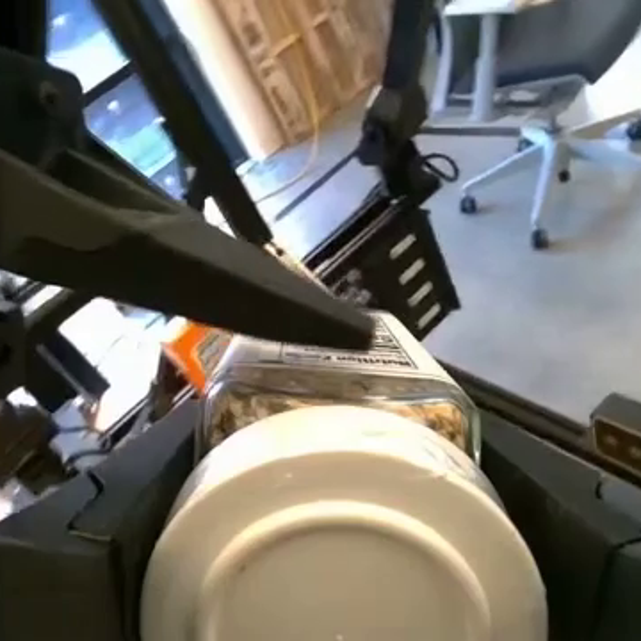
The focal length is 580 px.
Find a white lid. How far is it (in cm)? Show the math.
Pixel: (339, 540)
Edge pixels: (170, 523), (510, 523)
Span in the image = 510 - 170 = 340 px
True span ~ 3.8 cm
Distance = focal length * true span / span in the image = 580 * 3.8 / 340 = 6.5 cm
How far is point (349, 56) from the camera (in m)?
3.647
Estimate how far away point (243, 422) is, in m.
0.080
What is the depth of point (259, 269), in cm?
8.9
